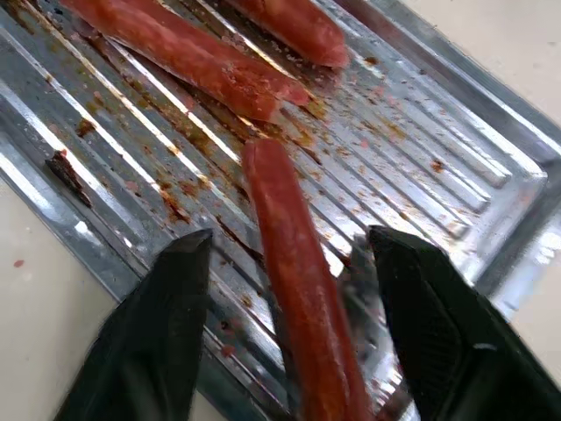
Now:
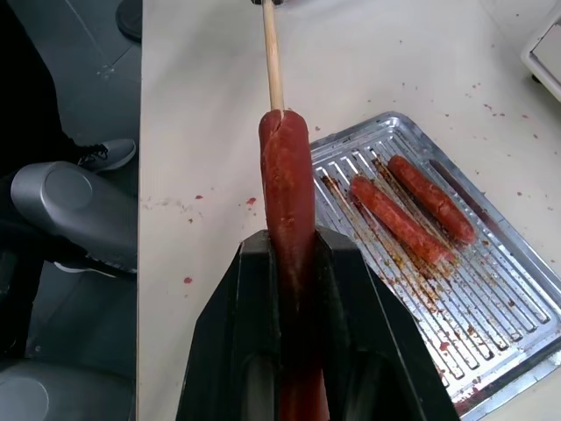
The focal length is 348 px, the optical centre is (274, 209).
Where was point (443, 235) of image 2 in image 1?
[288, 66]
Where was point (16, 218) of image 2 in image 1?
out of view
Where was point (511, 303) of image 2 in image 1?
[437, 166]
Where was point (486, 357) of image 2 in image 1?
hidden
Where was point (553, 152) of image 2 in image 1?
out of view
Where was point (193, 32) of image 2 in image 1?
out of view
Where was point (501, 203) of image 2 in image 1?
out of view
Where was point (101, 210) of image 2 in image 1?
out of view
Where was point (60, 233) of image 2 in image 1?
out of view
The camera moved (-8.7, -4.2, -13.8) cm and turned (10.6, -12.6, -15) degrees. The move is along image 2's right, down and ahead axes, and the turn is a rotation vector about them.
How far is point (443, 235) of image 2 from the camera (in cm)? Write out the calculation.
In image 1: (288, 66)
Lens distortion: small
With the camera's turn undone = (288, 66) rotated by (-10.6, 12.6, 15) degrees = (391, 150)
Parallax in y = 150 - 235 = -85 px
Pixels from centre = 150 - 209 = -59 px
Depth = (focal length * move down - pixels from centre * move ahead) / parallax = (348 * (-4.2) - (-59) * (-13.8)) / (-85) = (-1461.6 - 814.2) / (-85) = -2275.8 / (-85) = 26.8 cm
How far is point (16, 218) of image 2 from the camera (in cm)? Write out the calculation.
In image 1: out of view, so can't triangulate
Estimated depth ~ 39.1 cm
